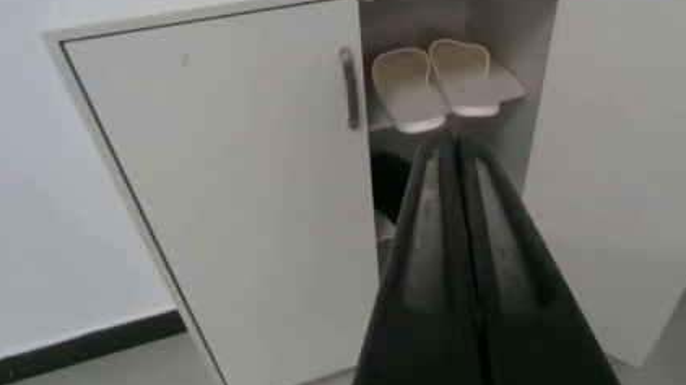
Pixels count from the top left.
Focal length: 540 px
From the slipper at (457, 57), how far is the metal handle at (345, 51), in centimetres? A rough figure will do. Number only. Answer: 23
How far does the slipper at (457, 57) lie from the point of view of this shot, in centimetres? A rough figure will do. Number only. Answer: 65
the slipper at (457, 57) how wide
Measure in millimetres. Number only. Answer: 64
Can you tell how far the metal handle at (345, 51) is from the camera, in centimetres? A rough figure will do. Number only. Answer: 45
